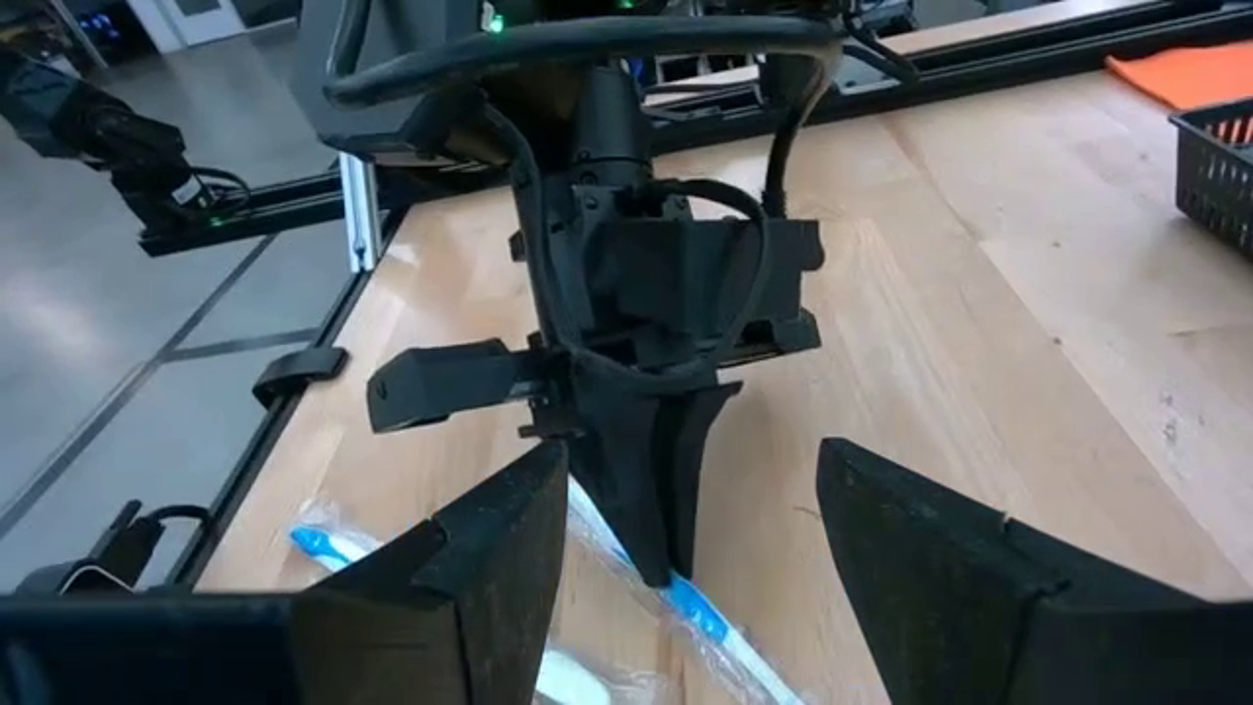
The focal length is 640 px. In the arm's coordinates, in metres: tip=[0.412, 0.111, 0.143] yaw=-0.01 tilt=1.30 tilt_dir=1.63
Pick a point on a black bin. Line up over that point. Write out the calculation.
Black bin: pixel (1216, 128)
Spot straight below the gripper: below the image
Gap right in the image ≈ 0.282 m
Gap up in the image ≈ 0.261 m
Image right, in the arm's axes = (cos(yaw), sin(yaw)) = (cos(-0.01), sin(-0.01)) = (1.000, -0.010)
Image up, in the arm's axes = (-sin(yaw), cos(yaw)) = (0.010, 1.000)
Move = gap right · image right + gap up · image up = 0.282 · (1.000, -0.010) + 0.261 · (0.010, 1.000) = (0.285, 0.258) m
Target = tip + move = (0.412, 0.111) + (0.285, 0.258) = (0.697, 0.369) m
Length of the move = √(0.285² + 0.258²) = 0.384 m
Already lined up (within 0.02 m)? 0.384 ≥ 0.02, so no
